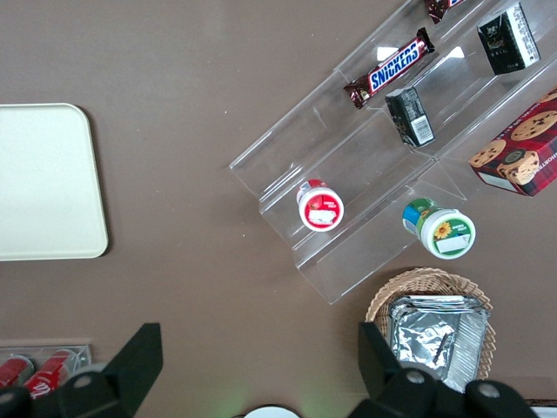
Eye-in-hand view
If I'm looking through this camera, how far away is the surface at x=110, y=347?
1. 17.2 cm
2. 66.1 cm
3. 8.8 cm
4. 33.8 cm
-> 2.
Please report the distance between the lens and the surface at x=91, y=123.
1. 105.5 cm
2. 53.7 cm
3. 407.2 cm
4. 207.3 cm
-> 2.
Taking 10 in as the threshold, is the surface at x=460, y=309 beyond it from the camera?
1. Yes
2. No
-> 1.
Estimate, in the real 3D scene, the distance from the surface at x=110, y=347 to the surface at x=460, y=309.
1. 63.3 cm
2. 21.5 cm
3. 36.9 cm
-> 1.
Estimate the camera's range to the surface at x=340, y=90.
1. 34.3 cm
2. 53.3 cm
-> 2.
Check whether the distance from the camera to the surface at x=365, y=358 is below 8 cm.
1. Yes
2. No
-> 2.
